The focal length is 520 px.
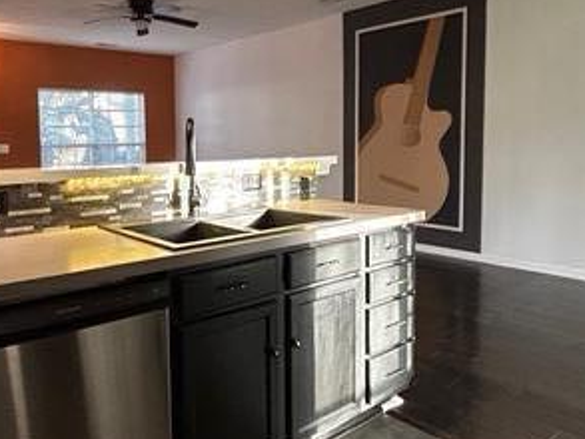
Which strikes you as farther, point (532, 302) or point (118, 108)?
point (118, 108)

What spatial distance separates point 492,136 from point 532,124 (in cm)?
35

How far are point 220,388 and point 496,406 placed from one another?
59.1 inches

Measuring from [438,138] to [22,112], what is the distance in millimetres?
5424

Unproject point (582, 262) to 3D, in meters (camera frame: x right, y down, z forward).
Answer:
(2.35, 0.32, 4.72)

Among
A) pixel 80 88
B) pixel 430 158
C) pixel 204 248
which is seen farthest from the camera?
pixel 80 88

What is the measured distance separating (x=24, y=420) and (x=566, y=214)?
457 centimetres

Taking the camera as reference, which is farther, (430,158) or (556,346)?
(430,158)

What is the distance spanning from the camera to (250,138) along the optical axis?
7.64 metres

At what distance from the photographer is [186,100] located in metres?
8.50

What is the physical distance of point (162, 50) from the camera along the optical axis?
8086 millimetres

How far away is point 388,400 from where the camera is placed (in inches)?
99.4

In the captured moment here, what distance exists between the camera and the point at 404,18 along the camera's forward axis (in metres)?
5.51

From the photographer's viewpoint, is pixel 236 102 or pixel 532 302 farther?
pixel 236 102

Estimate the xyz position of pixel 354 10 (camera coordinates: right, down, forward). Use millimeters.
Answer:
(674, -2452, 5996)

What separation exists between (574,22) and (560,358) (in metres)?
2.83

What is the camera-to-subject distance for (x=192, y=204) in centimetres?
226

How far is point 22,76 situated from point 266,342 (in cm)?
656

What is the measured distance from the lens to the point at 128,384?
4.77 ft

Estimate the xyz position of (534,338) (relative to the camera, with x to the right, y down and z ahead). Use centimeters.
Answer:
(143, 70, 346)

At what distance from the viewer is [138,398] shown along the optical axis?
148 centimetres

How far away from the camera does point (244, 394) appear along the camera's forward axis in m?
1.78

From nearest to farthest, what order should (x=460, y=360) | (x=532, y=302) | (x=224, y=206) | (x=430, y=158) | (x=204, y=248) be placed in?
(x=204, y=248), (x=224, y=206), (x=460, y=360), (x=532, y=302), (x=430, y=158)
